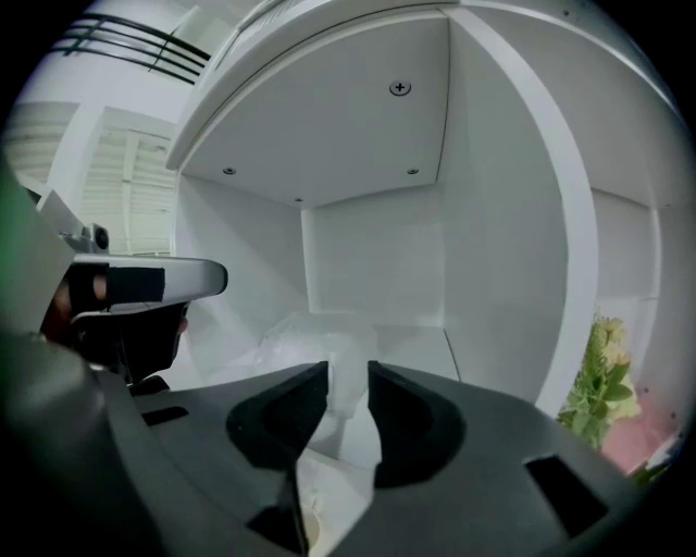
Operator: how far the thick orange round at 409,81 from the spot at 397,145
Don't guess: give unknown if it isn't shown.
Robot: unknown
